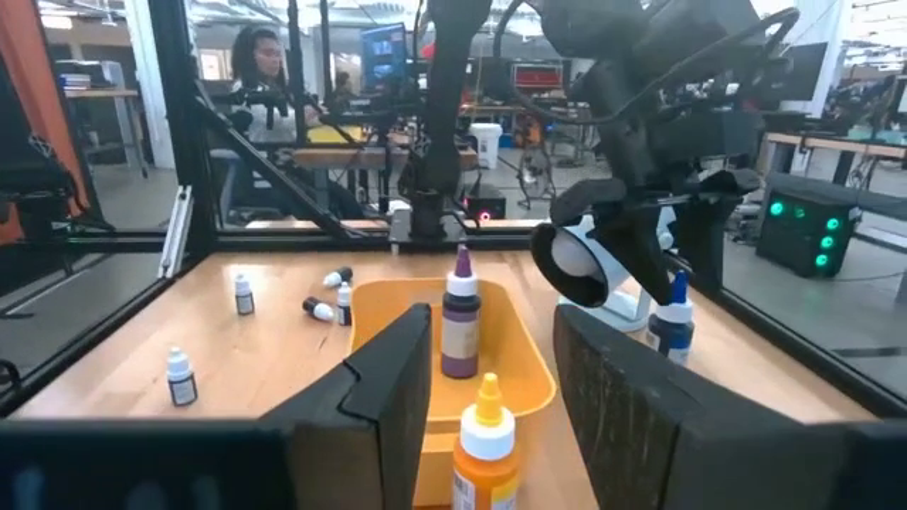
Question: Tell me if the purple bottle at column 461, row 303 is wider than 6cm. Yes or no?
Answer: no

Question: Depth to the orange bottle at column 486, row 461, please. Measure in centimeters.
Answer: 22.3cm from the camera.

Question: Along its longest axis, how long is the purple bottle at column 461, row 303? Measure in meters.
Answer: About 0.122m, I think.

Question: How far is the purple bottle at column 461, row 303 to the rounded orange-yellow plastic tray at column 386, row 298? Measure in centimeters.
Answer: They're about 8.1cm apart.

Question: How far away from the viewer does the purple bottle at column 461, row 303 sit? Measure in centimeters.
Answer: 39.9cm or so.

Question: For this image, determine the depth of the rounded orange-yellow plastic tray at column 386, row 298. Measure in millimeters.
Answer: I'd say 438mm.

